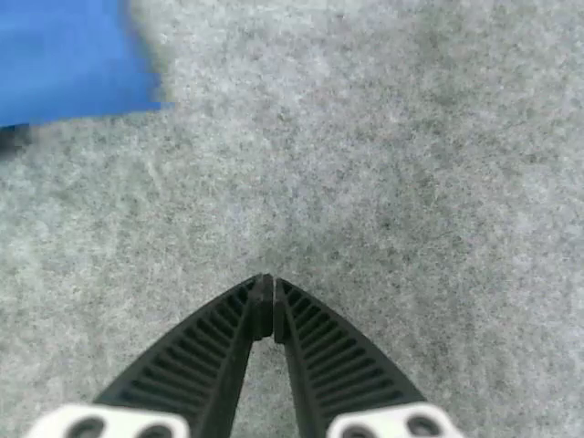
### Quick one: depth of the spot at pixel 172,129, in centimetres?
14.3 centimetres

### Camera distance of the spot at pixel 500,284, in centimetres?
14.1 centimetres

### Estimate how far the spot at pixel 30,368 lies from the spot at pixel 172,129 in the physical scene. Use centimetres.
9.1 centimetres

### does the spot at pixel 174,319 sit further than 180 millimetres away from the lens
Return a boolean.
False

